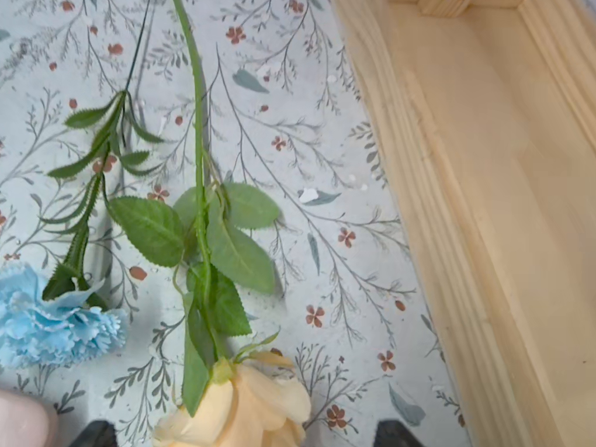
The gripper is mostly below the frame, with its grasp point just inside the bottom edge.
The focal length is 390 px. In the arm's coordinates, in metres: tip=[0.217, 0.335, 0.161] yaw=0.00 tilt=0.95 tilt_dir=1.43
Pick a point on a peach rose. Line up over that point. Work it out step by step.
Peach rose: at (235, 443)
Where the gripper would land: (205, 439)
Error right in the picture ~ 0.013 m
Error up in the picture ~ -0.002 m
Picture right, in the arm's axes = (cos(yaw), sin(yaw)) = (cos(0.00), sin(0.00)) = (1.000, 0.000)
Picture up, in the arm's axes = (-sin(yaw), cos(yaw)) = (0.000, 1.000)
Move = error right * picture right + error up * picture up = 0.013 * (1.000, 0.000) + (-0.002) * (0.000, 1.000) = (0.013, -0.002) m
New position = tip + move = (0.217, 0.335) + (0.013, -0.002) = (0.230, 0.333) m
Length of the move = sqrt(0.013**2 + (-0.002)**2) = 0.013 m
Lined up to begin with (within 0.02 m)? 0.013 < 0.02, so yes
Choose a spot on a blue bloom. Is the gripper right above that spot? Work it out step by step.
Blue bloom: at (45, 323)
Where the gripper would land: (205, 439)
Error right in the picture ~ -0.078 m
Error up in the picture ~ 0.044 m
Picture right, in the arm's axes = (cos(yaw), sin(yaw)) = (cos(0.00), sin(0.00)) = (1.000, 0.000)
Picture up, in the arm's axes = (-sin(yaw), cos(yaw)) = (0.000, 1.000)
Move = error right * picture right + error up * picture up = -0.078 * (1.000, 0.000) + 0.044 * (0.000, 1.000) = (-0.078, 0.044) m
New position = tip + move = (0.217, 0.335) + (-0.078, 0.044) = (0.139, 0.379) m
Length of the move = sqrt((-0.078)**2 + 0.044**2) = 0.090 m
Lined up (within 0.02 m)? 0.090 >= 0.02, so no
